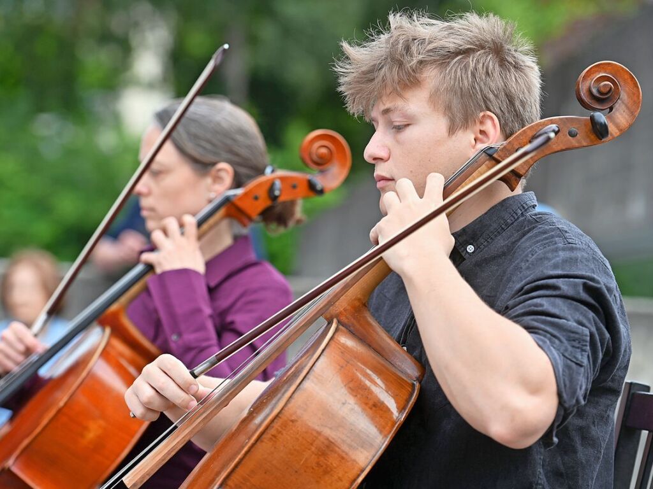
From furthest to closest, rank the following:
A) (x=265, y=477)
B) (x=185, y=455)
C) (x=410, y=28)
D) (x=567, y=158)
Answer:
(x=567, y=158) → (x=185, y=455) → (x=410, y=28) → (x=265, y=477)

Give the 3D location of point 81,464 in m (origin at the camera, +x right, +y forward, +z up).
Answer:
(-0.62, 4.30, -0.55)

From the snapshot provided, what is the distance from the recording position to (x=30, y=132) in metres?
16.1

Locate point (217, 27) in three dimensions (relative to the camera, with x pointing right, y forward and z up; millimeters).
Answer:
(-954, 14984, 1906)

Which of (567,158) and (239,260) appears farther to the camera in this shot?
(567,158)

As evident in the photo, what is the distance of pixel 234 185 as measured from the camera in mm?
5215

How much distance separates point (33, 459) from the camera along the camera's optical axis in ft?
14.3

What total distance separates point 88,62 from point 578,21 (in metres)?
5.15

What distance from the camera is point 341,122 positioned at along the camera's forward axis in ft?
57.2

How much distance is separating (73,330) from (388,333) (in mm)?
1771

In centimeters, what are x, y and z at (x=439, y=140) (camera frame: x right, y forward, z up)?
(21, 312, 19)

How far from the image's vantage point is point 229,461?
2732mm

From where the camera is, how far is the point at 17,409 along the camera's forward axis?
16.4 feet

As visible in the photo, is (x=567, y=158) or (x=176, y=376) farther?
(x=567, y=158)

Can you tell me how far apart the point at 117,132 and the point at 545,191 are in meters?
4.48

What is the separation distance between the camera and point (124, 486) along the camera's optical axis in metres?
4.57

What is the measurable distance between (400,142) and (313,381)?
60cm

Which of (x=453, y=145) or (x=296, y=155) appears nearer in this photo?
(x=453, y=145)

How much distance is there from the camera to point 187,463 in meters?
4.39

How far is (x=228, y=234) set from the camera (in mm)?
5156

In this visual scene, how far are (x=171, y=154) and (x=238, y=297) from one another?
545 mm

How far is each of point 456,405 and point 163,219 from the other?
2.66 m

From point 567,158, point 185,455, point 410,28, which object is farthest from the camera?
point 567,158
